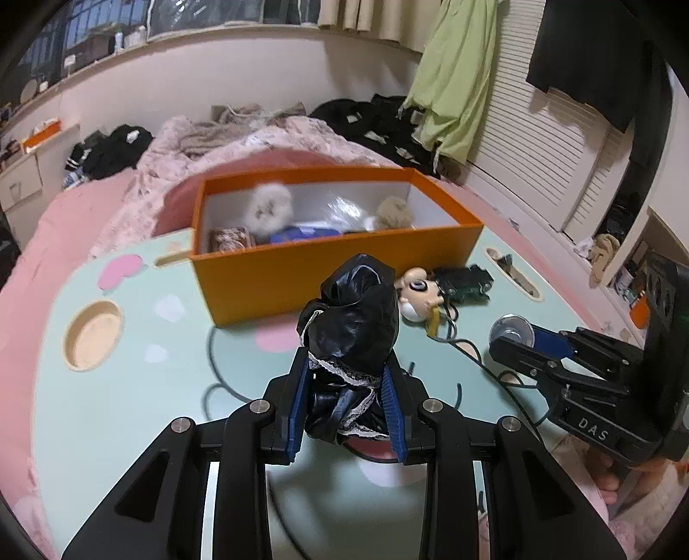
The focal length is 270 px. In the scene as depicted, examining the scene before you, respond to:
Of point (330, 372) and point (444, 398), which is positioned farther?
point (444, 398)

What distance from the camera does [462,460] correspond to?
54 mm

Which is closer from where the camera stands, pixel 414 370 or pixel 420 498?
pixel 420 498

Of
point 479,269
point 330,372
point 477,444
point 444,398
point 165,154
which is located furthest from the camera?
point 165,154

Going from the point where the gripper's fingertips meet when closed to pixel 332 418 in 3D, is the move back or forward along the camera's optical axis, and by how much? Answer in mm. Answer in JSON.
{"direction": "back", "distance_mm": 32}

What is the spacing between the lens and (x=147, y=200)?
1.650ft

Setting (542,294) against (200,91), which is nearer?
(542,294)

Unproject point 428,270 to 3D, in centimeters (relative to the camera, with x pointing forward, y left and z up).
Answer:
(23.9, -7.8, 2.5)

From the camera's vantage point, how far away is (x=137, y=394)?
0.448 ft

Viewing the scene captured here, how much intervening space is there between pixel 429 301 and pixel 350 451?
0.123 m

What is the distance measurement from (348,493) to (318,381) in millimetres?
82

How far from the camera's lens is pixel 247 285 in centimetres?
16.8

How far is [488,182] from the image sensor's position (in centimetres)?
89.9

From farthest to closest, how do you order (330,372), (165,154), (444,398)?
1. (165,154)
2. (444,398)
3. (330,372)

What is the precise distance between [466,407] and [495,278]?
0.177m

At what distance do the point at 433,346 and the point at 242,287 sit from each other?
153 mm

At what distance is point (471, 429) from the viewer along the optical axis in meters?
0.069

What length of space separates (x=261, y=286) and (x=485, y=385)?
18.5 centimetres

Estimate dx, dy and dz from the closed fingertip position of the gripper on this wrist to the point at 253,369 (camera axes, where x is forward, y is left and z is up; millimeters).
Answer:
(41, 62, -15)

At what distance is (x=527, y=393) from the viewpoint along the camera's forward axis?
6.99 inches

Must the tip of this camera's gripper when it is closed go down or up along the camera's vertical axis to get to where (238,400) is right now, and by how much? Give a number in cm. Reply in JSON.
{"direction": "down", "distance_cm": 3.2}

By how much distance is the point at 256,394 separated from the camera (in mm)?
160

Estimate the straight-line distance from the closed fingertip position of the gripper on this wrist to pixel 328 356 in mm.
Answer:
34

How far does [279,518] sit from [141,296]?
0.210m

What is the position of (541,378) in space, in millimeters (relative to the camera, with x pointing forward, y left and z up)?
(131, -126, -51)

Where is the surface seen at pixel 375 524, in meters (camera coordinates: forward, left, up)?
(0.112, -0.018, -0.131)

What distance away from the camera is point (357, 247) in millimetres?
185
